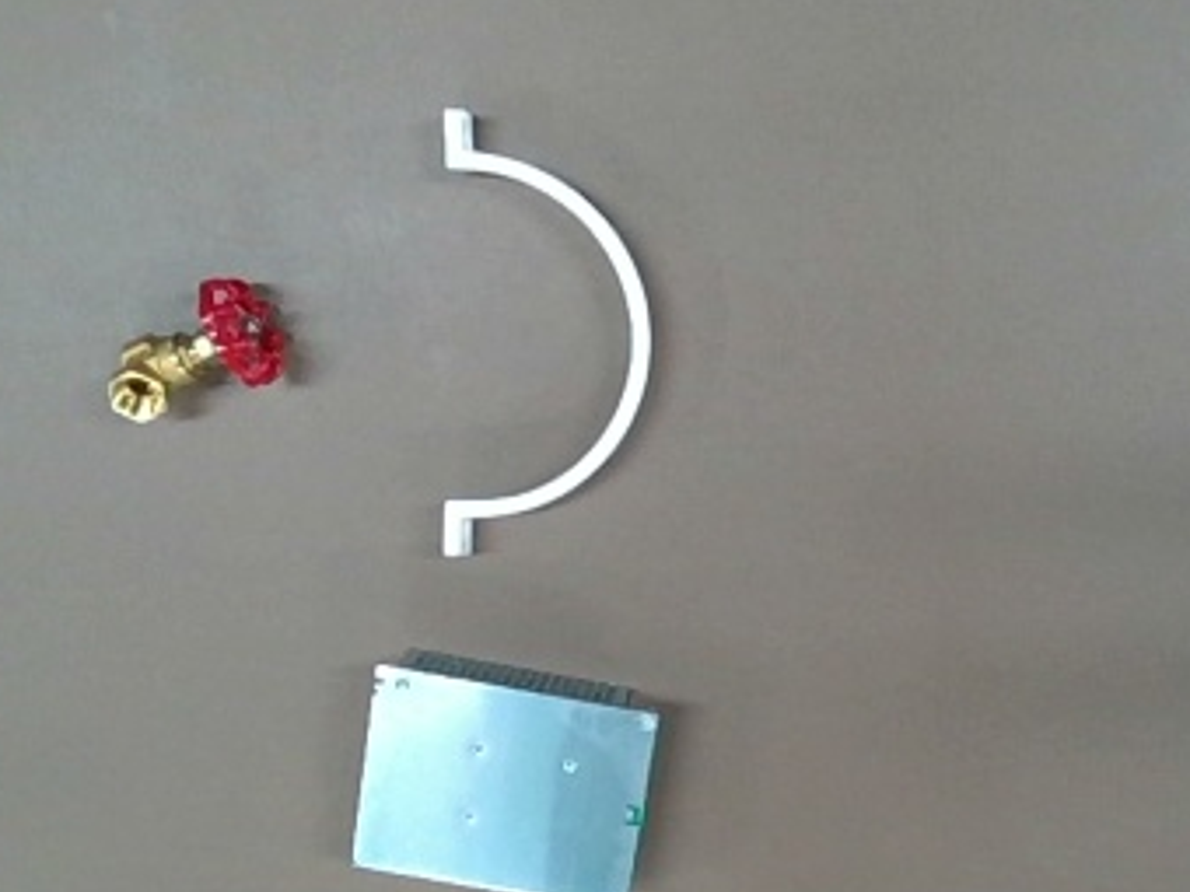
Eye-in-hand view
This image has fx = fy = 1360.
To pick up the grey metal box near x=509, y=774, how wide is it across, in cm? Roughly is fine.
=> Maybe 13 centimeters.
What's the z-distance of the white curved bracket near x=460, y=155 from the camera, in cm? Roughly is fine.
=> Roughly 60 centimeters.
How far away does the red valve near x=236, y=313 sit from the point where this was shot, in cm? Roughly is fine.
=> Maybe 59 centimeters.
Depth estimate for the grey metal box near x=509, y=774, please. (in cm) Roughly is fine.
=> The camera is 62 centimeters from the grey metal box near x=509, y=774.
